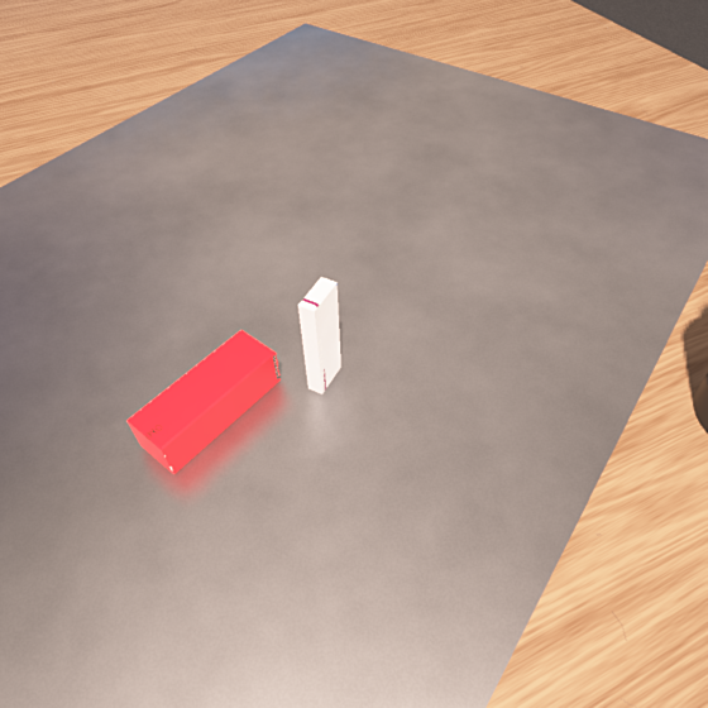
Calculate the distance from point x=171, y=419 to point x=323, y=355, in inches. approximately 3in
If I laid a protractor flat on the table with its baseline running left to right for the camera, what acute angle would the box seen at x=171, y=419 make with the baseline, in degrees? approximately 51 degrees
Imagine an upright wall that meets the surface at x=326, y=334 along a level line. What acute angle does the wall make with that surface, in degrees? approximately 0 degrees
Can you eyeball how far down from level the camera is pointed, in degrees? approximately 50 degrees
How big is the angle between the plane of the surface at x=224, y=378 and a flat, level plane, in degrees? approximately 0 degrees
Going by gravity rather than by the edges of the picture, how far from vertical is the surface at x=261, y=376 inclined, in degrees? approximately 1 degree
